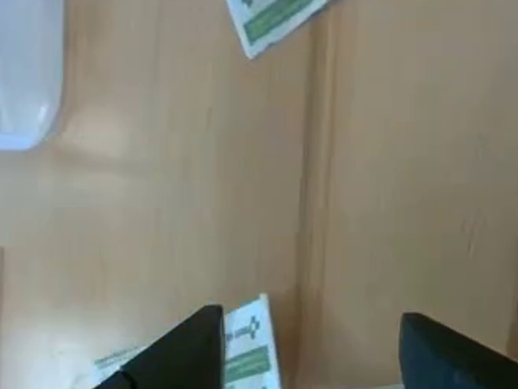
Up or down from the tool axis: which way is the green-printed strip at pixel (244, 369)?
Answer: down
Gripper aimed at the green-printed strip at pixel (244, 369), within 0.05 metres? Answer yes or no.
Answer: yes
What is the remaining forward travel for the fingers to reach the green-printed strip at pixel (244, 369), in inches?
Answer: 1.5 inches
